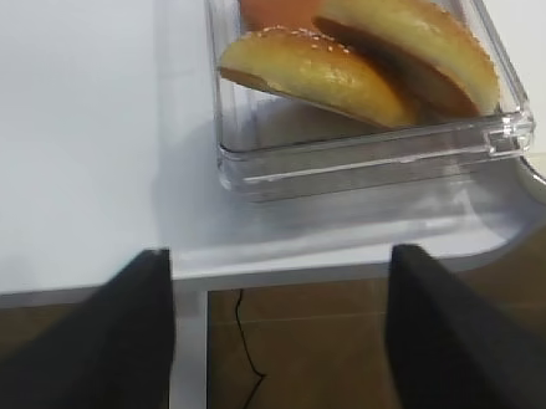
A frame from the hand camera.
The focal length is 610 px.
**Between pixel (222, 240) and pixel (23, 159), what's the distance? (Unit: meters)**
About 0.126 m

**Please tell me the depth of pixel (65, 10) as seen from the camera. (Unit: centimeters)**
About 39.8 cm

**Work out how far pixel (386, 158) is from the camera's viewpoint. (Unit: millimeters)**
About 257 mm

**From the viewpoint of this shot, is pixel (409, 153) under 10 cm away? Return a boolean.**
False

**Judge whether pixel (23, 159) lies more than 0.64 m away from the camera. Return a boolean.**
False

